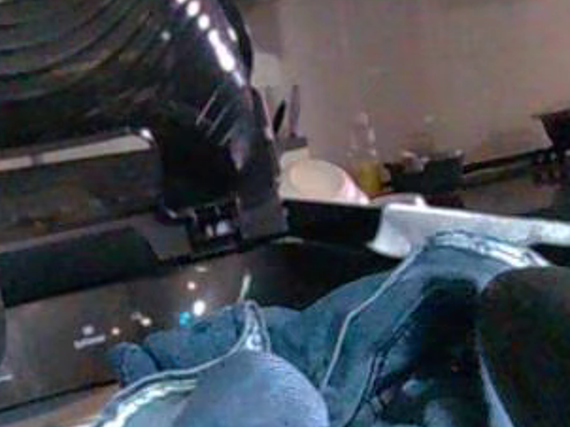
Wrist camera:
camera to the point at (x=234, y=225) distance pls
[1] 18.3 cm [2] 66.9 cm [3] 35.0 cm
[2]
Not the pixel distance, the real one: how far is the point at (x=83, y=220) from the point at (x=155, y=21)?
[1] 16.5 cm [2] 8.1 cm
[1]
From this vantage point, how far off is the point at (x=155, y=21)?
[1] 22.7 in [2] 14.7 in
[1]
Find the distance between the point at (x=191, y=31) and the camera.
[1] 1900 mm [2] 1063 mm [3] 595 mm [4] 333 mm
[3]
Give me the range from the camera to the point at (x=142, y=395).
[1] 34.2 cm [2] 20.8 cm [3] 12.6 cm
[1]
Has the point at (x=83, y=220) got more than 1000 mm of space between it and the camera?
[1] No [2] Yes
[1]
